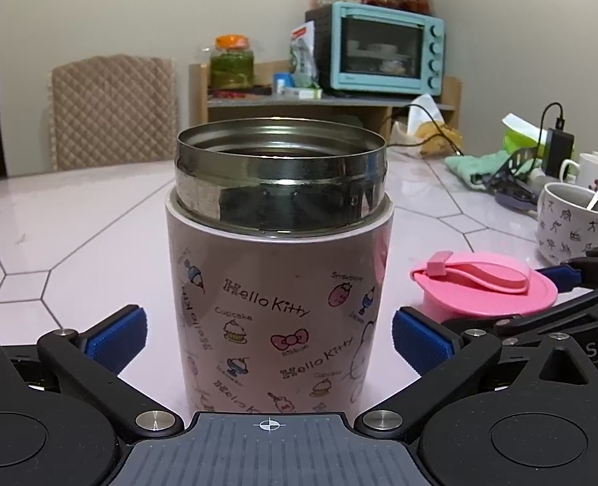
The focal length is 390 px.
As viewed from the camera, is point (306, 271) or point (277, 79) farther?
point (277, 79)

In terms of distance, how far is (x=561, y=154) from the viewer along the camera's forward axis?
17.19 inches

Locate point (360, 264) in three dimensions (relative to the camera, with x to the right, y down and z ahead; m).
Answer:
(0.018, 0.007, 0.114)

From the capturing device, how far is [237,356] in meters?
0.119

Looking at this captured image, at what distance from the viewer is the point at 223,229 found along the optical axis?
0.105 meters

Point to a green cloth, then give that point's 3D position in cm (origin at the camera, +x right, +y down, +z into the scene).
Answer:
[479,163], at (26.3, -10.9, 50.6)

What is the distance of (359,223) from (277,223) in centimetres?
2.5

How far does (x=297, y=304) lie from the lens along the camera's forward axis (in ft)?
0.360

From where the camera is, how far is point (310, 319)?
0.113 meters

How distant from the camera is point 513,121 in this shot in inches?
21.40

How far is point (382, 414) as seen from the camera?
6.9 centimetres

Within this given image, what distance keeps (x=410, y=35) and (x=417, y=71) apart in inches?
4.81

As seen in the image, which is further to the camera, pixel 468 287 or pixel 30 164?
pixel 30 164

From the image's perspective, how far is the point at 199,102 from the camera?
0.927m

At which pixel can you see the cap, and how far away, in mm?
(484, 288), 199 mm

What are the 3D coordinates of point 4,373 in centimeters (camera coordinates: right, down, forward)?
(-6.6, 3.2, 6.5)

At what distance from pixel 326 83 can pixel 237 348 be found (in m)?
1.138

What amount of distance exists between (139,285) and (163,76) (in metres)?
0.978

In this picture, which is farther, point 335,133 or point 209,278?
point 335,133

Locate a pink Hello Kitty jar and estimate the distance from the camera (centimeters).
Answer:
(281,288), 10.7 centimeters
